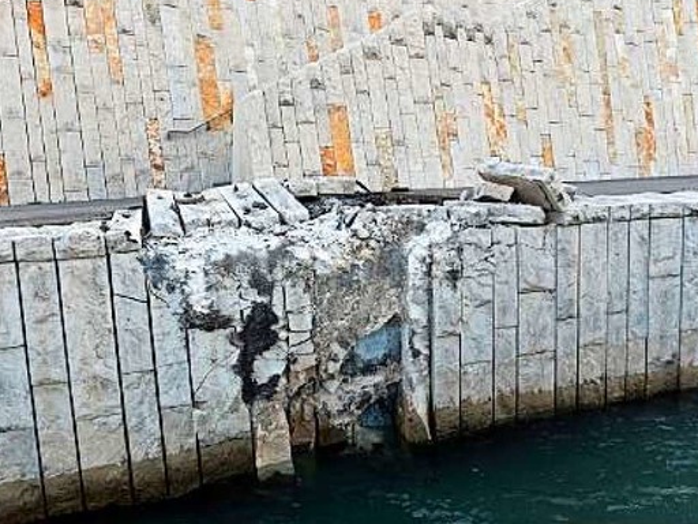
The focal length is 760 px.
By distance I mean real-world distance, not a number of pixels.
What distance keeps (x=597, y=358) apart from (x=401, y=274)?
1825 millimetres

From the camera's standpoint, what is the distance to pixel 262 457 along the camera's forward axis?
4835 mm

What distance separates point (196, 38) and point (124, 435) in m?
5.85

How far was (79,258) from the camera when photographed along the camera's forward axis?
4313 mm

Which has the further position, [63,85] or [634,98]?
[634,98]

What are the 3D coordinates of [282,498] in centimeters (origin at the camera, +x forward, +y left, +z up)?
(473, 41, -148)

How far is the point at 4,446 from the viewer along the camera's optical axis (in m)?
4.21

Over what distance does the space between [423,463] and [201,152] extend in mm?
4883

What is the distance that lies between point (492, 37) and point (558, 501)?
6204 mm

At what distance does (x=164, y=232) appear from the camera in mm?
4676

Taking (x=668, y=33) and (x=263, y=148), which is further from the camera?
(x=668, y=33)

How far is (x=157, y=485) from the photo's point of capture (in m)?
4.58

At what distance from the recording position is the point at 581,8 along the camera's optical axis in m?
10.1

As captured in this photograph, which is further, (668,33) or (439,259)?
(668,33)

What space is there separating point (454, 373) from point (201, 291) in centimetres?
191

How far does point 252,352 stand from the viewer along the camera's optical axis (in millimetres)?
4762

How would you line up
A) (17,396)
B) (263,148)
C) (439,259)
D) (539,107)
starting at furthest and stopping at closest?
(539,107)
(263,148)
(439,259)
(17,396)

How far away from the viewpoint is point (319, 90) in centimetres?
797

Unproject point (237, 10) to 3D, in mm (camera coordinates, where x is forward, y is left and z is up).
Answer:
(9374, 1370, 3099)

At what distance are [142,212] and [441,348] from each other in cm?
224

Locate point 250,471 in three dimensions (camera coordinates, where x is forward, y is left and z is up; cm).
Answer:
(484, 63, -134)

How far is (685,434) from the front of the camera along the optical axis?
5.66 metres

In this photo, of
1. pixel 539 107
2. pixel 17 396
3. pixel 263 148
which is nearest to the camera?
pixel 17 396
